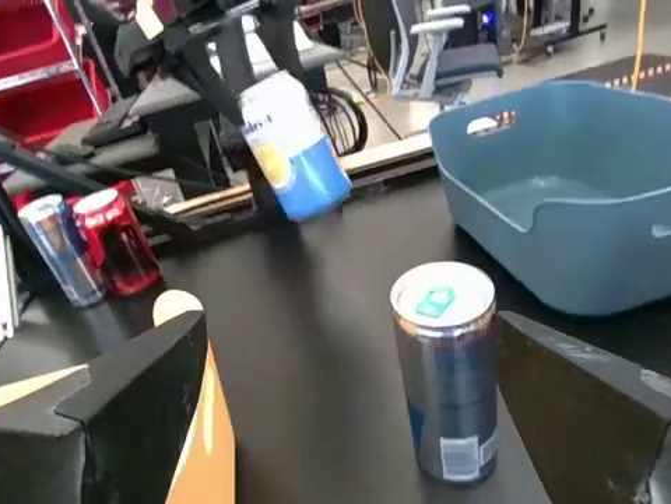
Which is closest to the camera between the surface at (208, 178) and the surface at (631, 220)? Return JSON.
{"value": "surface at (631, 220)"}
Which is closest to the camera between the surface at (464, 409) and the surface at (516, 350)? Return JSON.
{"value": "surface at (516, 350)"}
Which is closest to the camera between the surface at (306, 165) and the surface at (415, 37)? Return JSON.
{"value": "surface at (306, 165)"}
